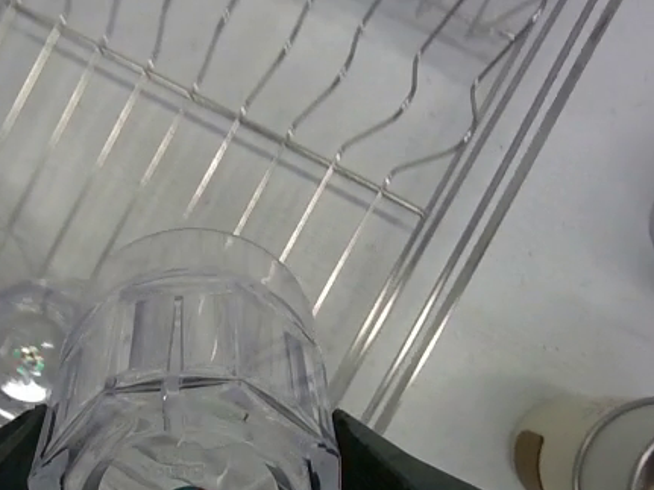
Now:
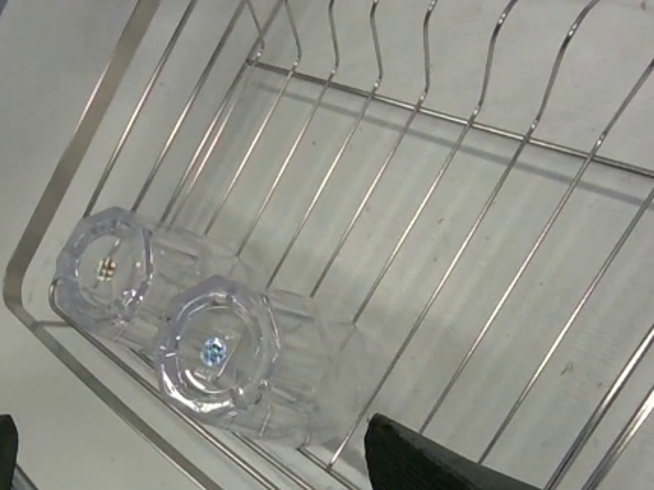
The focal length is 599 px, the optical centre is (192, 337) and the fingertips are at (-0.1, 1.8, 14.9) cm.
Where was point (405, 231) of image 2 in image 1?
[183, 214]
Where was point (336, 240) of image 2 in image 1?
[116, 219]
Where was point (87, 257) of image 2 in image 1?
out of view
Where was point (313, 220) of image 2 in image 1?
[92, 198]
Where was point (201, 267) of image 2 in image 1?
out of view
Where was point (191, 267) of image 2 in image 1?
out of view
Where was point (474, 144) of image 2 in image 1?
[238, 135]
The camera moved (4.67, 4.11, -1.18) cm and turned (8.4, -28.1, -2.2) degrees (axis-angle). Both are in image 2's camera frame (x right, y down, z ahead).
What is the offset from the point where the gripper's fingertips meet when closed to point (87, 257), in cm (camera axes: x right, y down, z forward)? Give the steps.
Match in image 1: out of view, so can't triangulate
Depth by eye ≈ 32.1 cm
Right of the camera = (x − centre x) × depth ÷ focal length = (87 − 192) × 32.1 ÷ 599 = -5.6 cm
Down from the camera = (y − centre y) × depth ÷ focal length = (257 − 337) × 32.1 ÷ 599 = -4.3 cm
Offset = (right, down, depth) − fingertips = (-5.6, -4.3, 32.1) − (-0.1, 1.8, 14.9) = (-5.5, -6.1, 17.2) cm
If I closed now, would that point be between the fingertips? no
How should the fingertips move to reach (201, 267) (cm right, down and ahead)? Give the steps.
Match in image 1: out of view, so can't triangulate
Depth by eye ≈ 33.1 cm
Right of the camera = (x − centre x) × depth ÷ focal length = (201 − 192) × 33.1 ÷ 599 = 0.5 cm
Down from the camera = (y − centre y) × depth ÷ focal length = (267 − 337) × 33.1 ÷ 599 = -3.9 cm
Offset = (right, down, depth) − fingertips = (0.5, -3.9, 33.1) − (-0.1, 1.8, 14.9) = (0.6, -5.7, 18.2) cm
If I closed now, would that point be between the fingertips? no
